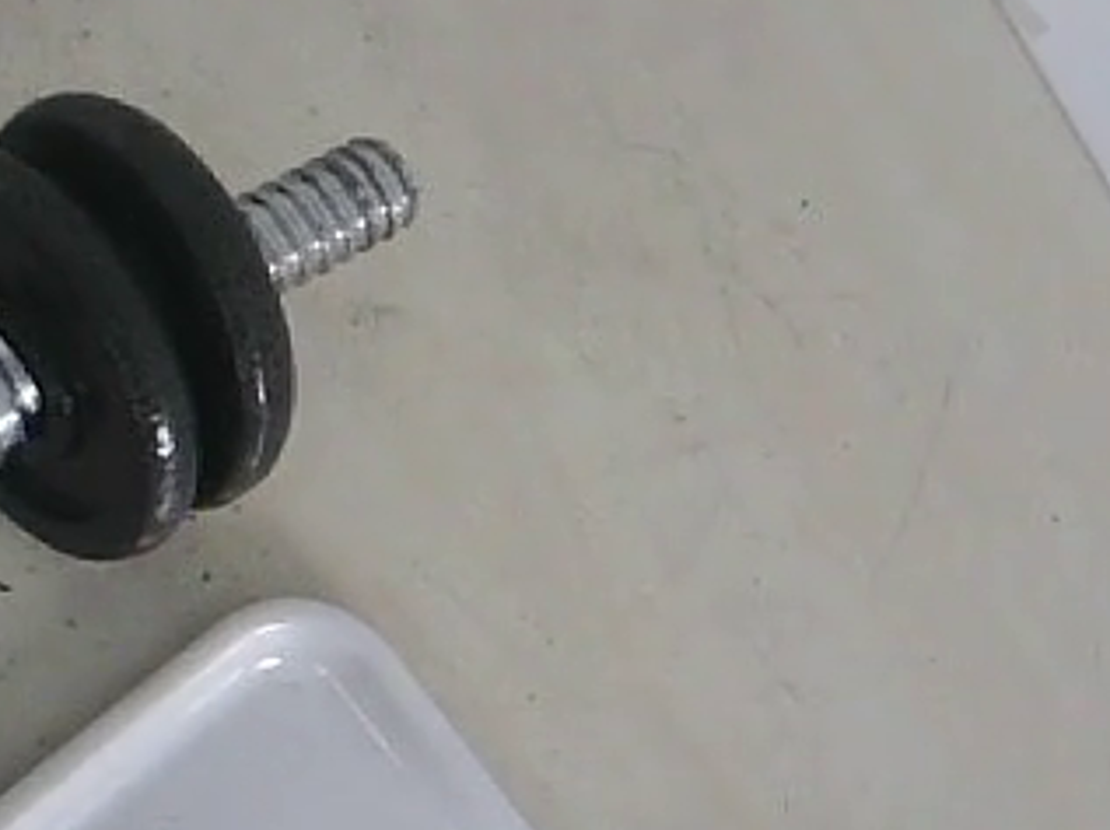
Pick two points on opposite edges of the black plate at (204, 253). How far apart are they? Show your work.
True size ≈ 7.2 cm
Opposite edges: (78, 94), (275, 457)
Apparent size = sqrt((275 - 78)^2 + (457 - 94)^2) = 413 px
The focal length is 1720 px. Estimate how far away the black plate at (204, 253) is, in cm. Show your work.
Depth = focal length * true size / apparent size = 1720 * 7.2 / 413 = 30.0 cm
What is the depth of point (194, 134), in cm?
43.3
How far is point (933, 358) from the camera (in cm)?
52.2
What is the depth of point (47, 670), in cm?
40.0
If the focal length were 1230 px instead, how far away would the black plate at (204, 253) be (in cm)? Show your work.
Depth = focal length * true size / apparent size = 1230 * 7.2 / 413 = 21.4 cm
